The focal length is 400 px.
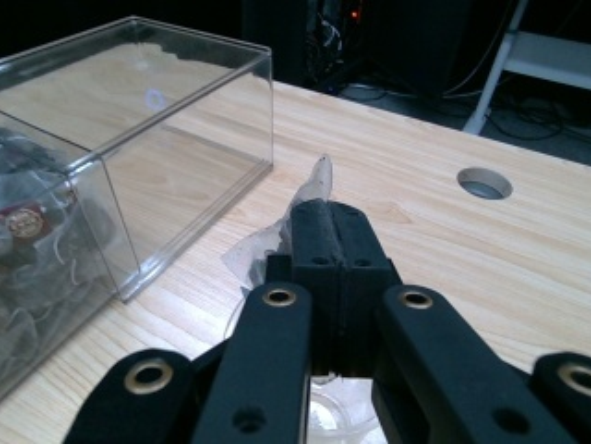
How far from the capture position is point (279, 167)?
0.387 metres

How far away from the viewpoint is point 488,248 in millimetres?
316

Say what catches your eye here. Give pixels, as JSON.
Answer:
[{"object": "clear packet", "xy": [270, 250]}]

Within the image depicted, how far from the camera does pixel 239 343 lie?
0.062 meters

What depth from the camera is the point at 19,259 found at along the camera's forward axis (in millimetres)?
199

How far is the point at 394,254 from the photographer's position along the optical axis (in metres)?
0.309

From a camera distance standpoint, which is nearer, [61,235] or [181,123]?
[61,235]

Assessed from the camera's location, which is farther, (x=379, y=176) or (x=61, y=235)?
(x=379, y=176)

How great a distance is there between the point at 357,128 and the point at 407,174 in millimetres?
92

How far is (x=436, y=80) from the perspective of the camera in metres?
1.538

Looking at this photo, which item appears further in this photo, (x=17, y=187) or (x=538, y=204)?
(x=538, y=204)

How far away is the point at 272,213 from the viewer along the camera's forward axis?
33.9cm

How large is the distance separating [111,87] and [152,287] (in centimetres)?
20.6

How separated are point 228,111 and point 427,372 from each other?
10.36 inches

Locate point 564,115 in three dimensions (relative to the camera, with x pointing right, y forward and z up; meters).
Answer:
(1.219, 1.821, 0.483)

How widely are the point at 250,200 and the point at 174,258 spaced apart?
0.086 m

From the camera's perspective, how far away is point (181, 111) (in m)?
0.247

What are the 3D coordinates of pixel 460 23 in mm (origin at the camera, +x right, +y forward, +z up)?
(559, 1356, 673)
